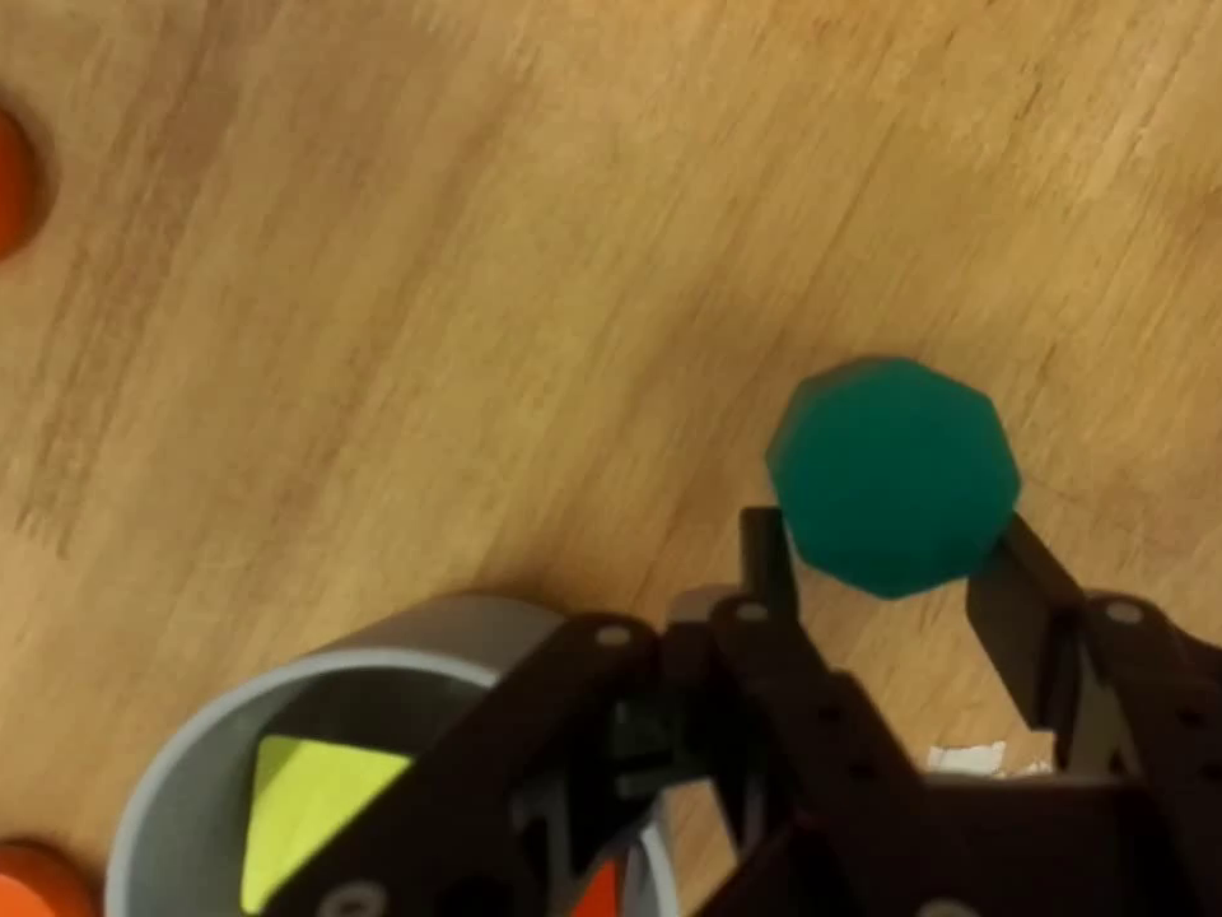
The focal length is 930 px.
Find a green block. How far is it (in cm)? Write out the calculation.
Position in the image: (890, 456)
Endpoints: (784, 514), (1003, 434)
Apparent size = sqrt((1003 - 784)**2 + (514 - 434)**2) = 233 px
True size ~ 3.7 cm
Depth = focal length * true size / apparent size = 930 * 3.7 / 233 = 14.8 cm
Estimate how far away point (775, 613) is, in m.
0.127
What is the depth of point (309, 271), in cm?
18.6
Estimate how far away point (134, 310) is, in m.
0.188
